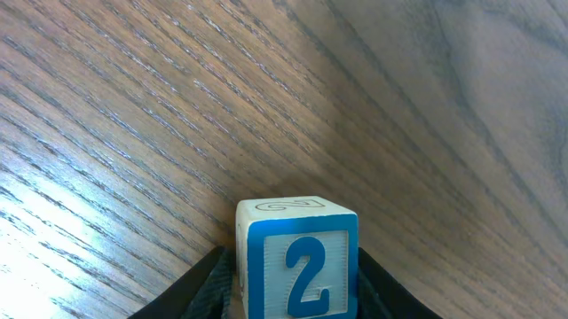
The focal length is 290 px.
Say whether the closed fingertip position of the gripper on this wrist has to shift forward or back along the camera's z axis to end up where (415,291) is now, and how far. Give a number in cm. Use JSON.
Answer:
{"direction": "forward", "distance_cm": 2.4}

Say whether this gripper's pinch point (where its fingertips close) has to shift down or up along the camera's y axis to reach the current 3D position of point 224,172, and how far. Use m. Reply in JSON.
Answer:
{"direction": "up", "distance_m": 0.030}

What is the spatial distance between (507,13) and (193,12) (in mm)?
133

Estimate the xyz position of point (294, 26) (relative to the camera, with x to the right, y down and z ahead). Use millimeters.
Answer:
(3, -48, 102)

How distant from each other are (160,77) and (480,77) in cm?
12.9

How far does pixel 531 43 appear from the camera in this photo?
130 mm

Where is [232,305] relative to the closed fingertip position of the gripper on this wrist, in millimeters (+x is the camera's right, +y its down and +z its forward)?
(-18, 18, 7)

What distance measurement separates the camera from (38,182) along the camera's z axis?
3.31 inches

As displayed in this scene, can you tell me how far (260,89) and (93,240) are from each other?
7.2 centimetres

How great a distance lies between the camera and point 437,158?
4.70 inches

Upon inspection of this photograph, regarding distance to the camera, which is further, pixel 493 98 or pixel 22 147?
pixel 493 98

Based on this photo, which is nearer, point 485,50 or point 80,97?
point 80,97

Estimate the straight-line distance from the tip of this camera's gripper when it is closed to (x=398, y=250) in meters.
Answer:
0.050

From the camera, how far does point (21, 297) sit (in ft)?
0.276

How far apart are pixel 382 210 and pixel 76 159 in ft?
0.350

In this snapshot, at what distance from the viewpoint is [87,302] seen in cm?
8.8

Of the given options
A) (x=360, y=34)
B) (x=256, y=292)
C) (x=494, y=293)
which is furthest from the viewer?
(x=494, y=293)

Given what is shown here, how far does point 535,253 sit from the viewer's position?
0.443 ft

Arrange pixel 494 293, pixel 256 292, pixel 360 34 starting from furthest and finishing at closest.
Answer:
1. pixel 494 293
2. pixel 360 34
3. pixel 256 292

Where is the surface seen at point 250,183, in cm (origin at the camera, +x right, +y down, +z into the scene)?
(-1.2, 0.8, 10.0)

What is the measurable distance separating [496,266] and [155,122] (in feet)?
0.506

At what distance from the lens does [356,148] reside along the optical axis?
0.110 metres

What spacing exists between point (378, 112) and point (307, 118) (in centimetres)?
2.9

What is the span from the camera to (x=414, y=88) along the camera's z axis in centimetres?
11.5

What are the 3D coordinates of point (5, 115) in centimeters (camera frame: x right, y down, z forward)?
(-8.0, -1.3, 8.2)

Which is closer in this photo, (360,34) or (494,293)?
(360,34)

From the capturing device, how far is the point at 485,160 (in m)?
0.126
